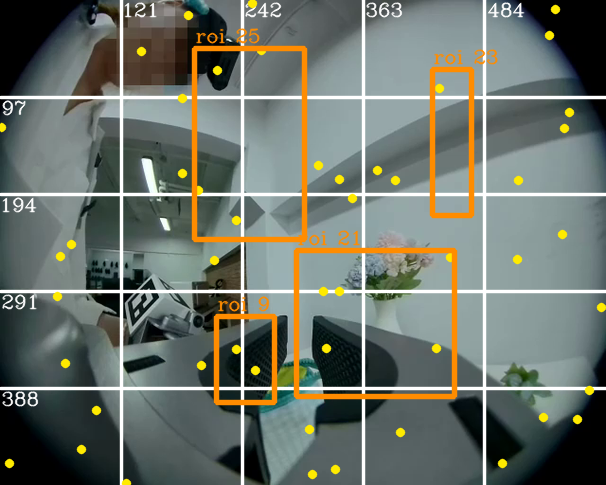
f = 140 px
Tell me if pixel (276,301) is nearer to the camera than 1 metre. Yes.
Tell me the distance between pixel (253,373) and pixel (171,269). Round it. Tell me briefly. My estimate is 5.18 metres.
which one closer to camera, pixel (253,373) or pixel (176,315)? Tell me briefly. The nearer one is pixel (253,373).
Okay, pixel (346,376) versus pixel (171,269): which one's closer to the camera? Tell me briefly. Pretty sure it's pixel (346,376).
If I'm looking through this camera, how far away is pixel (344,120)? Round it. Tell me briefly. Looks like 0.51 metres.
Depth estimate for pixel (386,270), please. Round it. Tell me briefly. Its depth is about 0.24 metres.
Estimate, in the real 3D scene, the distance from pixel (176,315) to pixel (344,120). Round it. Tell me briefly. The distance is about 0.84 metres.
